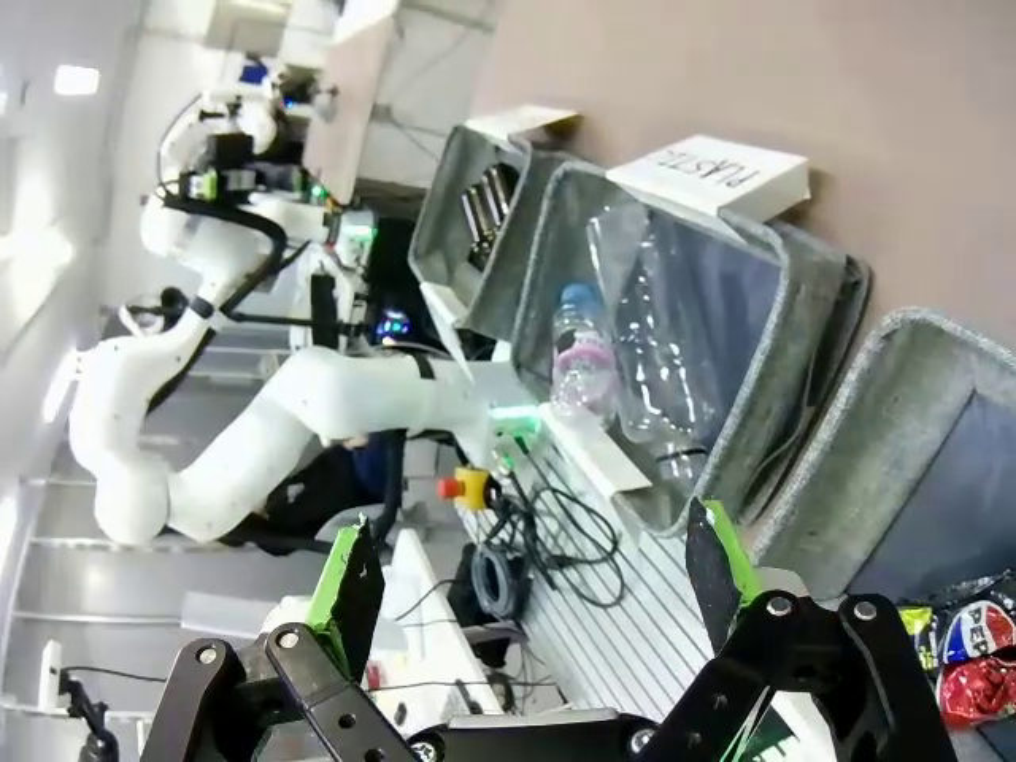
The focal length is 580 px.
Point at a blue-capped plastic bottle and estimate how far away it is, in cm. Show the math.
Position in the image: (583, 356)
Edges: (554, 354), (611, 354)
Apparent size = 611 - 554 = 57 px
True size ≈ 4.9 cm
Distance = focal length · true size / apparent size = 580 · 4.9 / 57 = 49.9 cm
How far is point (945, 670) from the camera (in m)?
0.240
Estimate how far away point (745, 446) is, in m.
0.350
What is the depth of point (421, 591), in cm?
106.8
